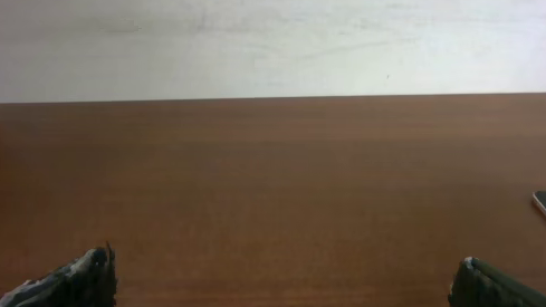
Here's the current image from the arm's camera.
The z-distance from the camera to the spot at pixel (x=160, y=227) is 36.7 centimeters.
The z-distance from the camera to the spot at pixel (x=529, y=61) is 55.5 centimeters.
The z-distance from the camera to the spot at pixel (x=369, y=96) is 60.7 centimeters.
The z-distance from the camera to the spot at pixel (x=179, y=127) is 54.7 centimeters.
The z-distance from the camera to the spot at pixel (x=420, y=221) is 34.7 centimeters.
